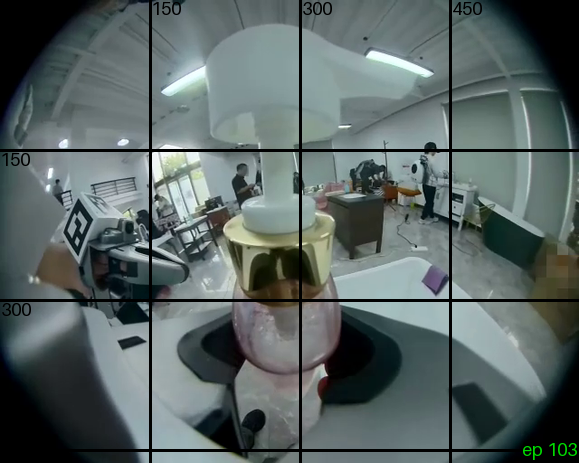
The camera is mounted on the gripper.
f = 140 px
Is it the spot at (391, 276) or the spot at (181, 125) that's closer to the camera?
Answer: spot at (391, 276)
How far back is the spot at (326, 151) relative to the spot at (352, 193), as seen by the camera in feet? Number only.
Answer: 11.0
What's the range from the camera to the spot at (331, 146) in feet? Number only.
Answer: 17.0
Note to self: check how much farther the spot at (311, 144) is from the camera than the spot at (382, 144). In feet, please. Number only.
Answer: 4.6
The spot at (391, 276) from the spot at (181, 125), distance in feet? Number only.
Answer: 13.7
